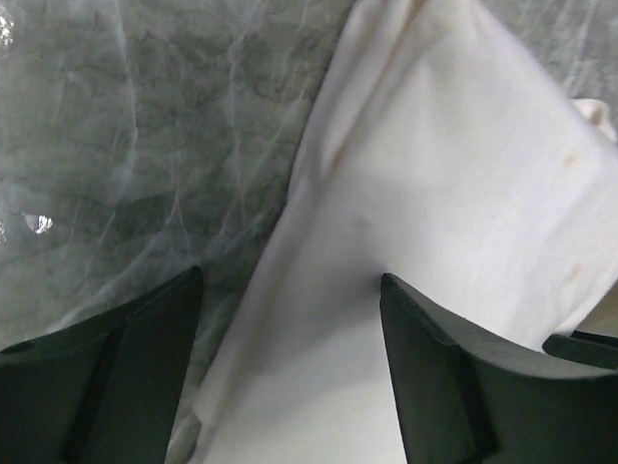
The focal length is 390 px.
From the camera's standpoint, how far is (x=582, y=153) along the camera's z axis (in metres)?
0.19

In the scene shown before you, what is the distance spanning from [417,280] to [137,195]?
117 mm

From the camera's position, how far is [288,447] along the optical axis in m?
0.18

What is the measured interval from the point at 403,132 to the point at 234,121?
61 millimetres

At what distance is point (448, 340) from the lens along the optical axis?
0.09m

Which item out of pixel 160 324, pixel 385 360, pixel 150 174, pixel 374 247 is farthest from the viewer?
pixel 385 360

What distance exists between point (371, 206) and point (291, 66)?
59 mm

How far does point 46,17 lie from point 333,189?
0.10 metres

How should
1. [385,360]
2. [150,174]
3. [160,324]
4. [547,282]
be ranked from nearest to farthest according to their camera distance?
[160,324] → [150,174] → [385,360] → [547,282]

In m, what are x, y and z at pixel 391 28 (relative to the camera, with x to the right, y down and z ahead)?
(0.029, -0.071, 0.137)

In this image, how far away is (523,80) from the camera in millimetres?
157

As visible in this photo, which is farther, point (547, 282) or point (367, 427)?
point (547, 282)

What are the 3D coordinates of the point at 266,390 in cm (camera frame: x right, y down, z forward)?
(-1.8, 6.6, 16.3)

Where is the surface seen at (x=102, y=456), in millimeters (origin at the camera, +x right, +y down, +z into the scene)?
(-43, 47, 80)

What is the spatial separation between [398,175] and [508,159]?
58 mm

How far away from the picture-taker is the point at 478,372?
6.5 cm

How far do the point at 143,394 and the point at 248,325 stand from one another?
2.48 inches

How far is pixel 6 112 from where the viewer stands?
0.11 m

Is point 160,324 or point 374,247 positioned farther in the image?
point 374,247

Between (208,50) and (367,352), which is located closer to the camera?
(208,50)

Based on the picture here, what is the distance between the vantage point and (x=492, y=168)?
168mm

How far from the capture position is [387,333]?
13.8cm

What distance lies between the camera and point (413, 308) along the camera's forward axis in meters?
0.11
